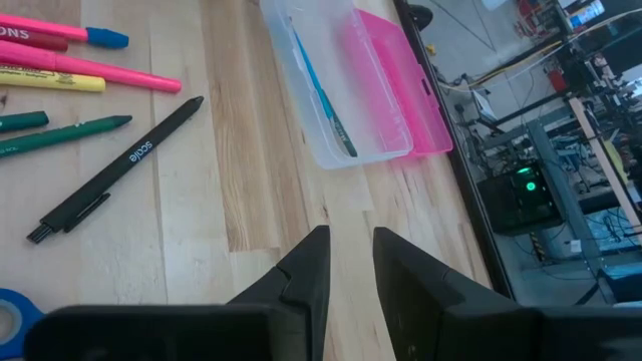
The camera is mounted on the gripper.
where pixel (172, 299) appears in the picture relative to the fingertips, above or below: below
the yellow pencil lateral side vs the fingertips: left
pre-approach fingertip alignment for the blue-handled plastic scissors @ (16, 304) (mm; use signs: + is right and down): -150, 48
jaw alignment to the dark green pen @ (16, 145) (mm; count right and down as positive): -171, -14
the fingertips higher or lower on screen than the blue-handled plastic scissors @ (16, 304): higher
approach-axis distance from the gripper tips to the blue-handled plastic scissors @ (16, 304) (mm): 22
